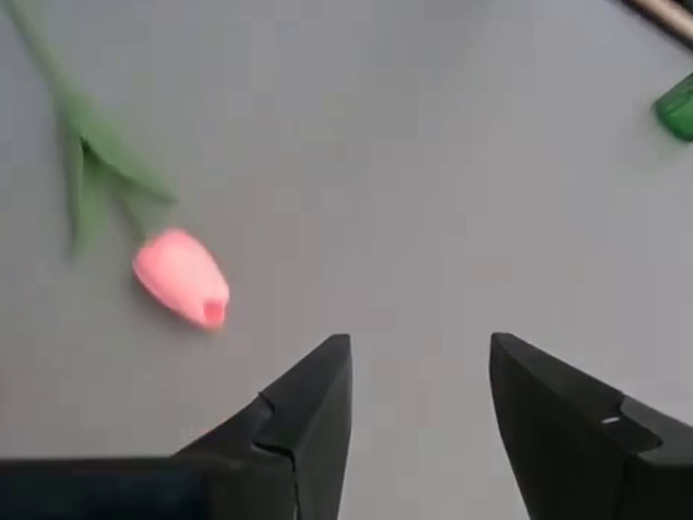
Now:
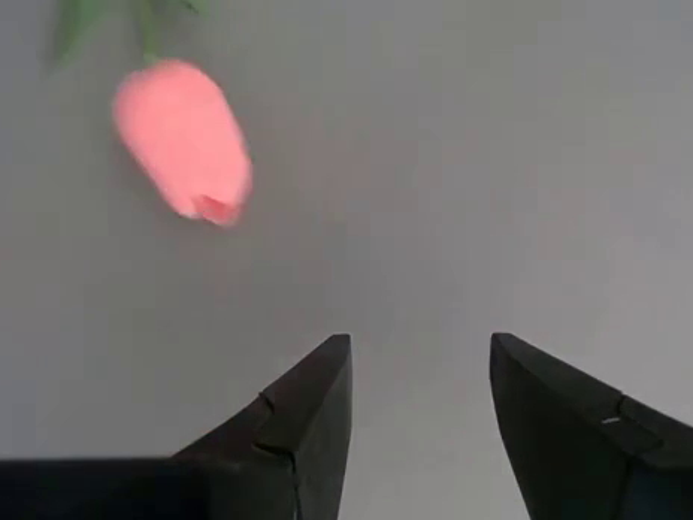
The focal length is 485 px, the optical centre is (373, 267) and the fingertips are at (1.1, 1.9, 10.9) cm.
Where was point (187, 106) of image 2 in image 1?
[188, 249]
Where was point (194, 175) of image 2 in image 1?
[201, 286]
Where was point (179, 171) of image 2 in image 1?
[191, 286]
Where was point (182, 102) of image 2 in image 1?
[184, 247]
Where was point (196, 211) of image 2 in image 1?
[204, 312]
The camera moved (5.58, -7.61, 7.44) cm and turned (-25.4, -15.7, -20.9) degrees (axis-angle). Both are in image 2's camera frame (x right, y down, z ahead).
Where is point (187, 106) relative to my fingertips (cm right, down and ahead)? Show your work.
Same point in image 1: (188, 249)
Lens distortion: small
With the camera's turn undone = (188, 249) rotated by (25.4, 15.7, 20.9) degrees = (374, -23)
Shift in x = 374 - 187 = 187 px
Pixels from centre = 374 - 373 = 1 px
Depth = (focal length · move right - pixels from centre · move ahead) / shift = (485 · 5.58 - 1 · 7.44) / 187 = (2706.3 - 7.44) / 187 = 2698.86 / 187 = 14.4 cm
Right of the camera = (x - centre x) · depth / focal length = (187 - 373) · 14.4 / 485 = -5.5 cm
Down from the camera = (y - centre y) · depth / focal length = (106 - 267) · 14.4 / 485 = -4.8 cm
Offset = (right, down, depth) - fingertips = (-5.5, -4.8, 14.4) - (1.1, 1.9, 10.9) = (-6.6, -6.7, 3.5) cm
If I closed now, would that point be between the fingertips? no
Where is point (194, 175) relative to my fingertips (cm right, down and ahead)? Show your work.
Same point in image 1: (201, 286)
Lens distortion: small
With the camera's turn undone = (201, 286) rotated by (25.4, 15.7, 20.9) degrees = (375, 25)
Shift in x = 375 - 194 = 181 px
Pixels from centre = 375 - 373 = 2 px
Depth = (focal length · move right - pixels from centre · move ahead) / shift = (485 · 5.58 - 2 · 7.44) / 181 = (2706.3 - 14.88) / 181 = 2691.42 / 181 = 14.9 cm
Right of the camera = (x - centre x) · depth / focal length = (194 - 373) · 14.9 / 485 = -5.5 cm
Down from the camera = (y - centre y) · depth / focal length = (175 - 267) · 14.9 / 485 = -2.8 cm
Offset = (right, down, depth) - fingertips = (-5.5, -2.8, 14.9) - (1.1, 1.9, 10.9) = (-6.6, -4.7, 4.0) cm
If I closed now, would that point be between the fingertips? no
